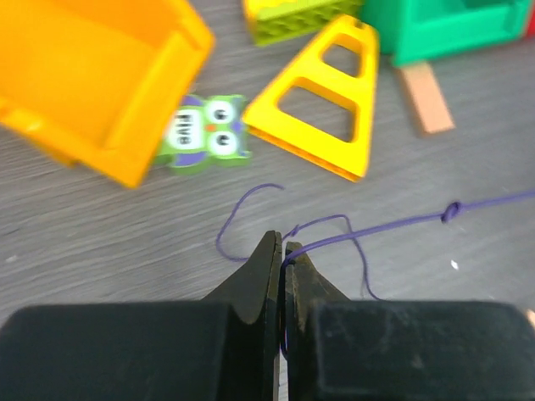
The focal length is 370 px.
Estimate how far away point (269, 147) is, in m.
0.275
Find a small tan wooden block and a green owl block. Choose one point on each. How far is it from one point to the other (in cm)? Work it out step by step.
Small tan wooden block: pixel (416, 74), depth ≈ 29.6 cm
Green owl block: pixel (204, 137), depth ≈ 24.9 cm
Difference across the image ≈ 17.1 cm
Depth difference = 29.6 - 24.9 = 4.7 cm
Straight-line distance = √(difference across the image² + depth difference²) = √(17.1² + 4.7²) = 17.7 cm
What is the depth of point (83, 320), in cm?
3.3
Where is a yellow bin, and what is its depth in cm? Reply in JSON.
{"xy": [75, 69], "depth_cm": 26.1}
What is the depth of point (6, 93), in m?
0.249
